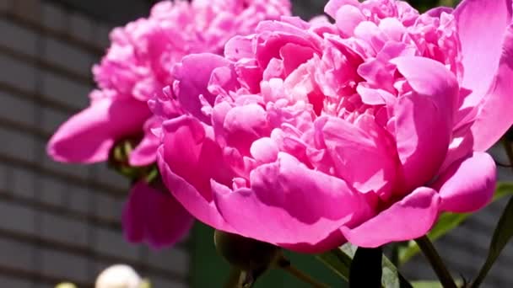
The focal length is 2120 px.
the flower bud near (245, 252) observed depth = 93.7cm
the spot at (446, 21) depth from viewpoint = 90.3cm
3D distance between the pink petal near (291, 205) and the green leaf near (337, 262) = 15.7cm
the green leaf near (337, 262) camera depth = 99.5cm
